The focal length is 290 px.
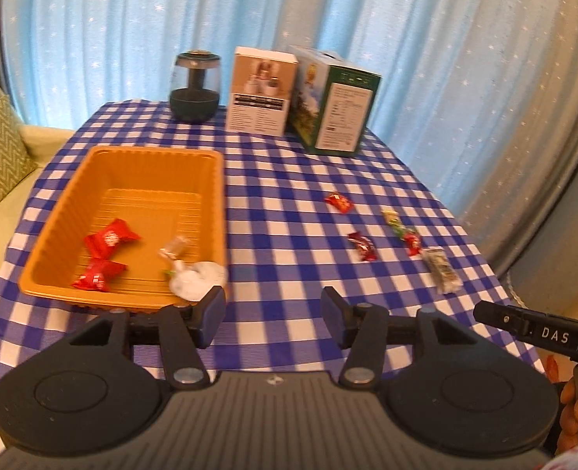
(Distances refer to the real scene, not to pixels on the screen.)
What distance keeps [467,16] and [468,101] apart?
1.001ft

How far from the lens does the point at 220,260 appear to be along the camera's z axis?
282mm

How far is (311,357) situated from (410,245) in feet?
0.86

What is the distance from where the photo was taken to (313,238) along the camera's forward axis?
1.422 ft

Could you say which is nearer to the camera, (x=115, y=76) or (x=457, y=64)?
(x=457, y=64)

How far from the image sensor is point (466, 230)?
124.0cm

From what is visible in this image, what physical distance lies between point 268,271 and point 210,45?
0.76m

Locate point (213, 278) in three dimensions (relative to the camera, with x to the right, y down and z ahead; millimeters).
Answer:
(-68, 40, 257)

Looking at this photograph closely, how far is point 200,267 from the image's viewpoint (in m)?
0.27

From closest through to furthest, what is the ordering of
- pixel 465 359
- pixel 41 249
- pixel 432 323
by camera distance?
1. pixel 465 359
2. pixel 432 323
3. pixel 41 249

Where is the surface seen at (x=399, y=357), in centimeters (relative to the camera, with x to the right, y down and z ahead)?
(13.4, 14.7, 30.9)

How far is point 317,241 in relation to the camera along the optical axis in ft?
1.41

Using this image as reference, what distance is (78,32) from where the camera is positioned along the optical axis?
0.65m

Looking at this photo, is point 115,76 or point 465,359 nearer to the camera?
point 465,359

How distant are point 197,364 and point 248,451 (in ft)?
0.10

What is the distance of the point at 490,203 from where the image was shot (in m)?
1.10

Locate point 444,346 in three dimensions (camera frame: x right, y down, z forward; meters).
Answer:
(0.043, 0.031, 0.068)

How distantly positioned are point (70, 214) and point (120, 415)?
0.35 m

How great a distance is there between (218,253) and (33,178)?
109.4 cm

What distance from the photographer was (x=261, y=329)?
308 millimetres

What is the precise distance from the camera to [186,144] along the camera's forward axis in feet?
1.80

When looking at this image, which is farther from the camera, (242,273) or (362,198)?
(362,198)

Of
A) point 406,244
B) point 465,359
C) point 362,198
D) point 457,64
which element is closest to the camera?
point 465,359
